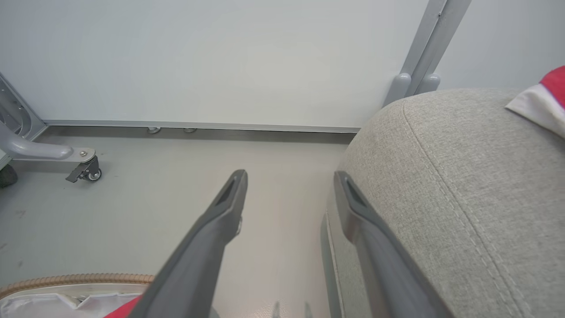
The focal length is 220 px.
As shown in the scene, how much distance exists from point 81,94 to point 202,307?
2.276ft

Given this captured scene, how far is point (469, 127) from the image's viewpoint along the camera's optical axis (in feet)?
0.601

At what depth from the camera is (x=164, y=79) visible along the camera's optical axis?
49.4cm

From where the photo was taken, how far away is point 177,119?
1.898 feet

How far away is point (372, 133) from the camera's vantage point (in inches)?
9.91

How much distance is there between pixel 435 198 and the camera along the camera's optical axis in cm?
16.3

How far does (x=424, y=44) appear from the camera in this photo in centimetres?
43.4

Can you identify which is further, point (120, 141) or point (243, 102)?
point (120, 141)

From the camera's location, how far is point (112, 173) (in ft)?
1.849

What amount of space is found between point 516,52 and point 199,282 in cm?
69.0

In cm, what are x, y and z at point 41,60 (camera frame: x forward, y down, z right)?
(45.6, -22.1, -54.1)

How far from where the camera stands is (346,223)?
0.087 meters

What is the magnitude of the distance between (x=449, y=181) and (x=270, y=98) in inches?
16.98

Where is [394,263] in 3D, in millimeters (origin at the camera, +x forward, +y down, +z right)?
(63, 30, 33)

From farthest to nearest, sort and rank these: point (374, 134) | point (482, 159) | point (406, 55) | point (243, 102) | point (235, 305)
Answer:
1. point (243, 102)
2. point (406, 55)
3. point (235, 305)
4. point (374, 134)
5. point (482, 159)

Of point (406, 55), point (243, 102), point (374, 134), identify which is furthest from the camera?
point (243, 102)

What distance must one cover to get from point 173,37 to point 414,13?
0.466 metres

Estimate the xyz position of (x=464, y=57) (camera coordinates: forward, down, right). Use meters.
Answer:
(0.449, -0.216, 0.388)

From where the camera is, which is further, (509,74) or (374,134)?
(509,74)

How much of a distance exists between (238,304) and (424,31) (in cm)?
61.9

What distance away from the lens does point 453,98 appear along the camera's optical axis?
0.220 metres

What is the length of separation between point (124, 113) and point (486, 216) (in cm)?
71.4

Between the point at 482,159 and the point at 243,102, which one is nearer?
the point at 482,159
